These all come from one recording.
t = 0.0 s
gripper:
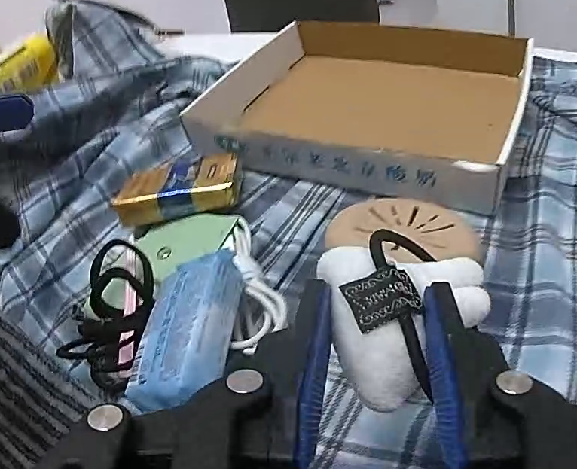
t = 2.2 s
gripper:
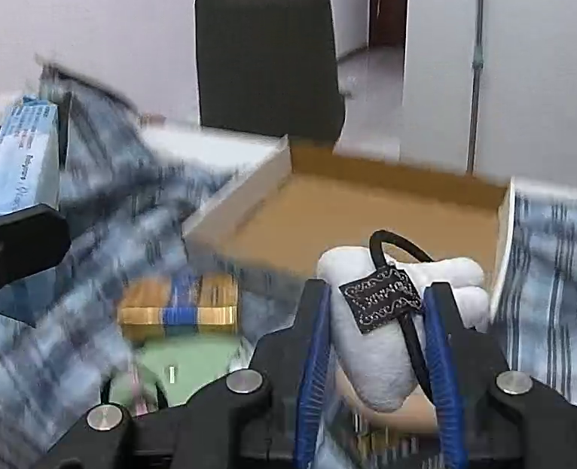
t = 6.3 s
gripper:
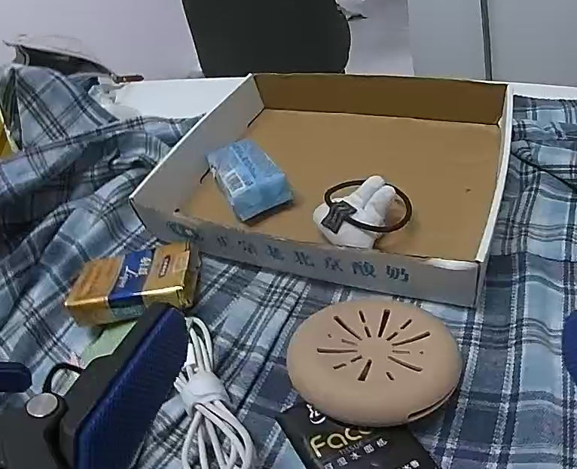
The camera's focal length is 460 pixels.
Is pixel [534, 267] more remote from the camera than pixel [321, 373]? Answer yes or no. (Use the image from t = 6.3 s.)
Yes
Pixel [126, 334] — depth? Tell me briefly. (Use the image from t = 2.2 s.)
12.3 inches from the camera.
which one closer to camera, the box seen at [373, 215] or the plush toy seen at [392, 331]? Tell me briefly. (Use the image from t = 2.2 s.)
the plush toy
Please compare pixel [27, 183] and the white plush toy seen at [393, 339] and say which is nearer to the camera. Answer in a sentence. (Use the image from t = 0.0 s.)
The nearer one is the white plush toy seen at [393, 339].
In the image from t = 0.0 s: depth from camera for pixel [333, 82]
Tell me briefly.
16.2 inches from the camera.
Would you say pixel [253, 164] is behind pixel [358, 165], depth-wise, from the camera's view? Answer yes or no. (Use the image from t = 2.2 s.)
Yes
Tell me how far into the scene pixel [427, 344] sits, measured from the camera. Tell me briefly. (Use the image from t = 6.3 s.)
8.2 inches.
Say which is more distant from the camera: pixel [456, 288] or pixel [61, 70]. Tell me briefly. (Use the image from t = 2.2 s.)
Probably pixel [61, 70].
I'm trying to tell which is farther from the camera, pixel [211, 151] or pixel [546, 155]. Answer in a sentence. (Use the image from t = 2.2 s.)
Pixel [546, 155] lies farther out.
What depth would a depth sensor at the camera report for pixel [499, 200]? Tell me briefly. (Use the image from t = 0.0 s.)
Approximately 10.6 inches.
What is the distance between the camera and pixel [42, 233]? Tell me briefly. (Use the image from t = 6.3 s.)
Approximately 13.9 inches.
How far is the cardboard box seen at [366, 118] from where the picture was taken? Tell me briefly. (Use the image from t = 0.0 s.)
Looks like 14.3 inches.
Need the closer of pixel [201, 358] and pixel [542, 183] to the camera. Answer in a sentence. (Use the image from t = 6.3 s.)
Pixel [201, 358] is closer to the camera.
